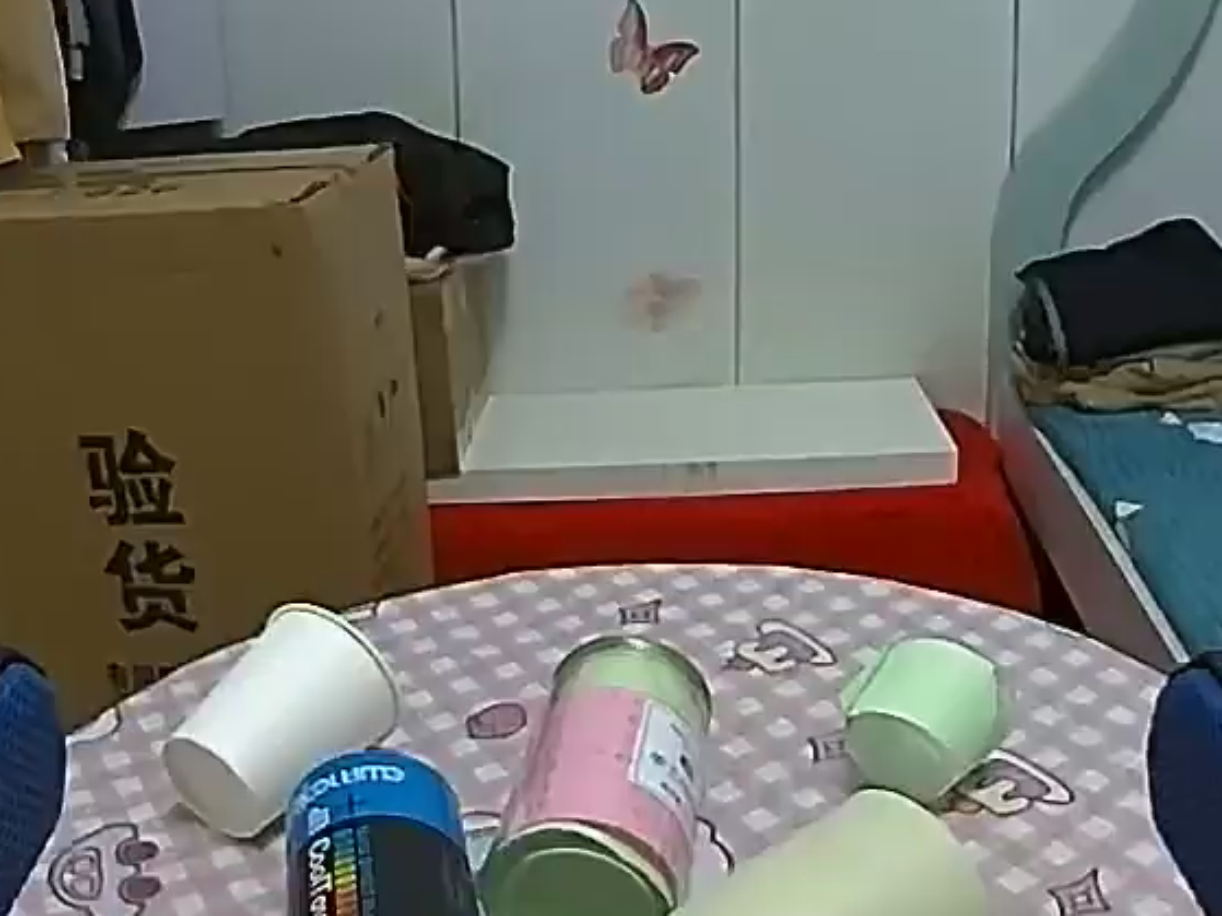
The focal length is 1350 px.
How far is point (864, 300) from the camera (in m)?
1.95
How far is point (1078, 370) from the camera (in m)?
1.68
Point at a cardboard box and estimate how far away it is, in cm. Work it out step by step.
Pixel: (457, 287)
Endpoints: (455, 256), (455, 473)
Apparent size = 473 - 256 = 217 px
Actual size ≈ 28.3 cm
Depth = focal length * actual size / apparent size = 1350 * 28.3 / 217 = 176.1 cm
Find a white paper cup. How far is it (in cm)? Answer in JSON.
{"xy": [311, 691], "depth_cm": 53.0}
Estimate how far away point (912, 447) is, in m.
1.68
